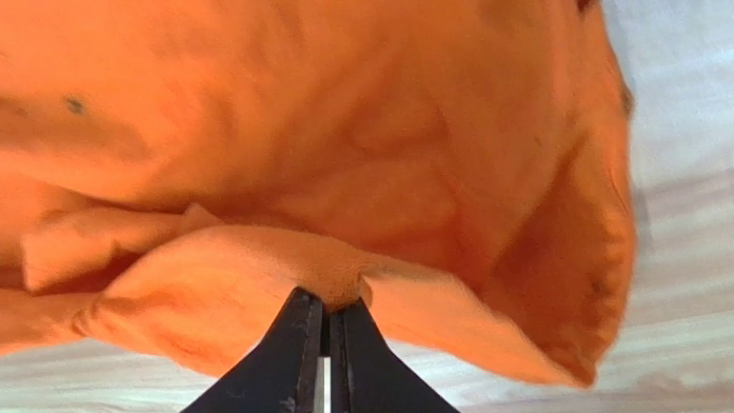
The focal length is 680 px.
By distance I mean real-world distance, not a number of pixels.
The straight-line distance between the spot at (712, 53) and the spot at (569, 332) is 4.3 inches.
Relative to the camera, the spot at (502, 168) sits at a depth of 9.5 inches.
Of the two, the spot at (710, 174) and the spot at (67, 155), the one nearest the camera is the spot at (710, 174).
The spot at (712, 53) lies at roughly 8.6 inches from the camera.
Of the spot at (339, 375) and the spot at (569, 332), the more distant from the viewpoint is the spot at (569, 332).
Relative to the camera, the spot at (142, 61) sits at a depth of 10.4 inches.
